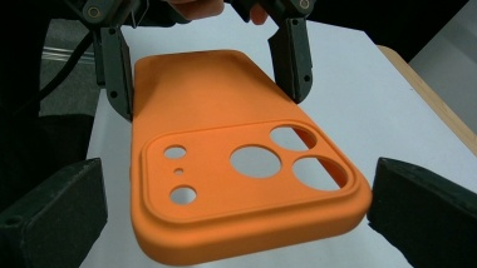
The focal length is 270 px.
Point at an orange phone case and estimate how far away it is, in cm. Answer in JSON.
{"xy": [212, 105], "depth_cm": 10.4}
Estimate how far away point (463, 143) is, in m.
0.431
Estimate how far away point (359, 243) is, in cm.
24.6
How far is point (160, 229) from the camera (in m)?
0.061
